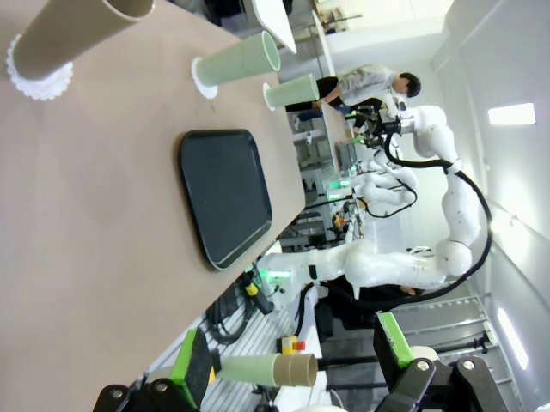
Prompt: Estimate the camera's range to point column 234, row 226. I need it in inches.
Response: Roughly 25.9 inches

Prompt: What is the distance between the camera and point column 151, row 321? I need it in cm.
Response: Roughly 39.1 centimeters

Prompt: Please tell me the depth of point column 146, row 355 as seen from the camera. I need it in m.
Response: Roughly 0.365 meters

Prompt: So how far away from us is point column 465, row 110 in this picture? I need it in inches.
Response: Roughly 139.2 inches

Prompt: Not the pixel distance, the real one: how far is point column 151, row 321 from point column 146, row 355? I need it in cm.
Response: Roughly 4.9 centimeters

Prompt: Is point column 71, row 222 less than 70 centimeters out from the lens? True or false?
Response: True

